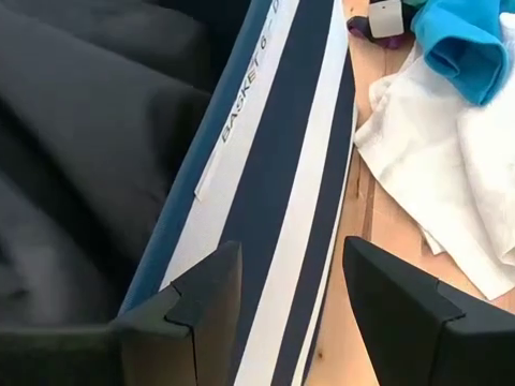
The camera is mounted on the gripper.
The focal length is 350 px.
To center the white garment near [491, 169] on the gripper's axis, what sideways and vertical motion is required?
right by 18.6 cm, down by 2.5 cm
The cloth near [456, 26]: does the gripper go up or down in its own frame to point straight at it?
up
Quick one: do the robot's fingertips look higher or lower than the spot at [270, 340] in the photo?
higher
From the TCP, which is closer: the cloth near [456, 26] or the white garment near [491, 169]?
white garment
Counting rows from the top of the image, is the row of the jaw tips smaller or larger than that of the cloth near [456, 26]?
larger
